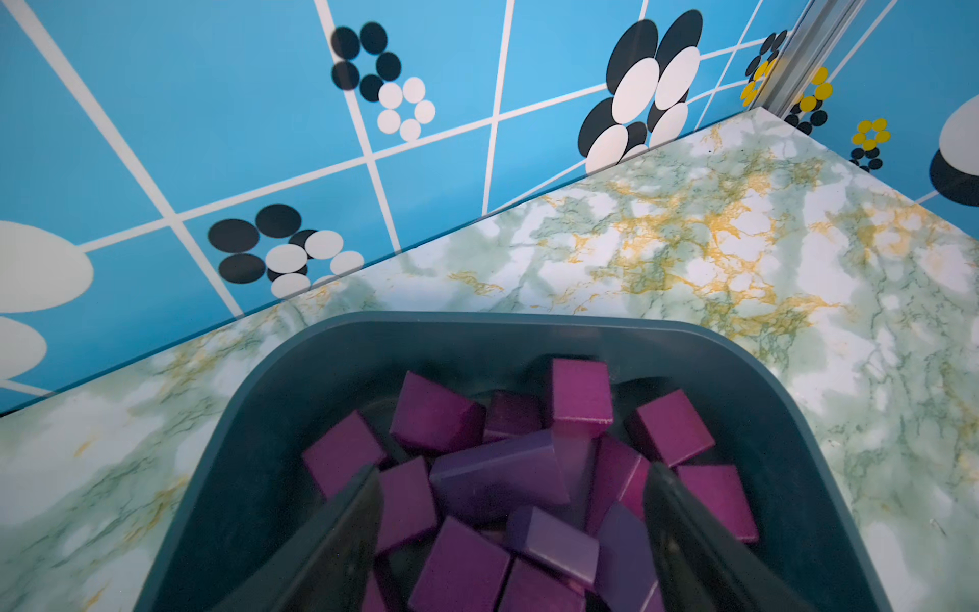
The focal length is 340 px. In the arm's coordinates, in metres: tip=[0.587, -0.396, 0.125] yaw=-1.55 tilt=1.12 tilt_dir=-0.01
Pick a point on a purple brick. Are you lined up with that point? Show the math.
Purple brick: pixel (497, 477)
Going straight down, the gripper lands at: (495, 514)
Gap right in the image ≈ 0.000 m
Gap up in the image ≈ 0.012 m
Image right, in the arm's axes = (cos(yaw), sin(yaw)) = (cos(-1.55), sin(-1.55)) = (0.021, -1.000)
Image up, in the arm's axes = (-sin(yaw), cos(yaw)) = (1.000, 0.021)
Move = gap right * image right + gap up * image up = 0.000 * (0.021, -1.000) + 0.012 * (1.000, 0.021) = (0.012, 0.000) m
Goal = tip + move = (0.587, -0.396) + (0.012, 0.000) = (0.599, -0.396) m
Length of the move = sqrt(0.012^2 + 0.000^2) = 0.012 m
Lined up (within 0.02 m)? 0.012 < 0.02, so yes
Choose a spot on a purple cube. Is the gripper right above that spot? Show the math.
Purple cube: pixel (436, 424)
Going straight down, the gripper lands at: (495, 514)
Gap right in the image ≈ -0.030 m
Gap up in the image ≈ 0.036 m
Image right, in the arm's axes = (cos(yaw), sin(yaw)) = (cos(-1.55), sin(-1.55)) = (0.021, -1.000)
Image up, in the arm's axes = (-sin(yaw), cos(yaw)) = (1.000, 0.021)
Move = gap right * image right + gap up * image up = -0.030 * (0.021, -1.000) + 0.036 * (1.000, 0.021) = (0.035, 0.031) m
Goal = tip + move = (0.587, -0.396) + (0.035, 0.031) = (0.622, -0.365) m
Length of the move = sqrt(0.035^2 + 0.031^2) = 0.047 m
Lined up (within 0.02 m)? 0.047 >= 0.02, so no
